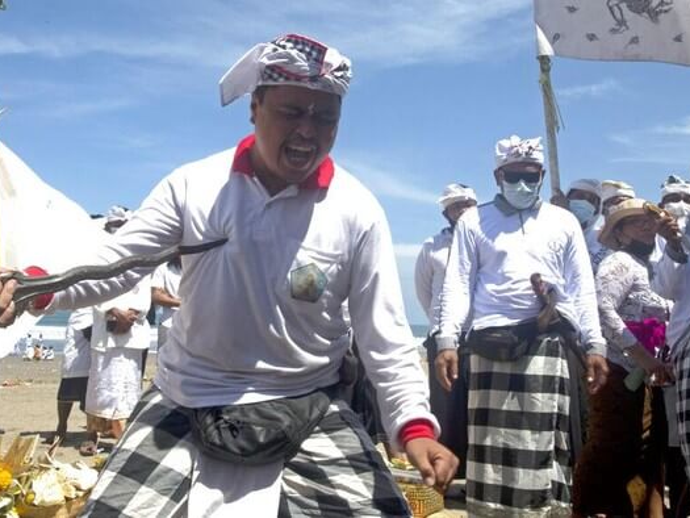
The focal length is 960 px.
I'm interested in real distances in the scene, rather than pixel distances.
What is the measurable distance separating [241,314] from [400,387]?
556 millimetres

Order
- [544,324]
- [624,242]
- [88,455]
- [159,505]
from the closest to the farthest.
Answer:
1. [159,505]
2. [544,324]
3. [624,242]
4. [88,455]

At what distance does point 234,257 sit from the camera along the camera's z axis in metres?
2.99

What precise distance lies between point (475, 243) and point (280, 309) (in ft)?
9.99

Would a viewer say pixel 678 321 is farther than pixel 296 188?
Yes

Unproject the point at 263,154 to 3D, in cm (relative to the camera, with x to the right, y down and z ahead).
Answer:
(-26, -34, 309)

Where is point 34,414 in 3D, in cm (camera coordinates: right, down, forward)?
(-410, 206, 1248)

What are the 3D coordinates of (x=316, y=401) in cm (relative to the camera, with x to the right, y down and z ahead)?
(-9, 46, 306)

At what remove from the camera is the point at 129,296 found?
28.6ft

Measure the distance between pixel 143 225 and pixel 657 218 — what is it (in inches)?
131

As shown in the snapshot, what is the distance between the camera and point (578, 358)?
228 inches

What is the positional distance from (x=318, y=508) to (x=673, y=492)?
447 centimetres

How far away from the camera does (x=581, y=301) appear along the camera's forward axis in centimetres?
573

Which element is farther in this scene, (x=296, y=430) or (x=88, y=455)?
(x=88, y=455)

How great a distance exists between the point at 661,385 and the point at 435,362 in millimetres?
1621

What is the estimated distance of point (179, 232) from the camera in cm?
312

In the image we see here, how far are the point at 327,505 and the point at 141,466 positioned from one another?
23.0 inches

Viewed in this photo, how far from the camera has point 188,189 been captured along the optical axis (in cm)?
309

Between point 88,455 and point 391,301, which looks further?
point 88,455

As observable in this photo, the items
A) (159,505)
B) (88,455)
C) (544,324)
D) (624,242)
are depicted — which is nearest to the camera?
(159,505)

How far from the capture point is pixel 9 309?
8.13ft

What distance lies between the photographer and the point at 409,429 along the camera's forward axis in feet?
9.67

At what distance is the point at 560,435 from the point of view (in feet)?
18.1
